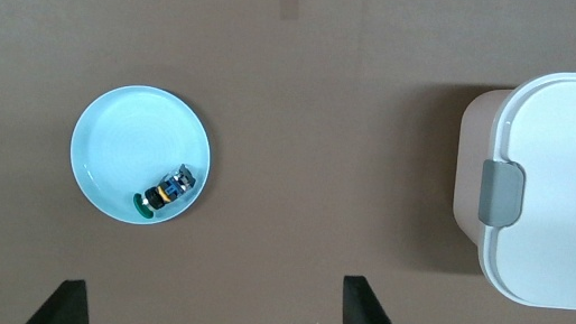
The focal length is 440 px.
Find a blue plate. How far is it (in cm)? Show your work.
Pixel: (136, 133)
Endpoints: (71, 155), (210, 155)
Apparent size = 210 - 71 = 139 px
Actual size: about 18.7 cm
Depth = focal length * actual size / apparent size = 440 * 18.7 / 139 = 59.2 cm
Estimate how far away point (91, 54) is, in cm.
57.2
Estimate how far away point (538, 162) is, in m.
0.412
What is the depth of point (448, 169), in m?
0.570
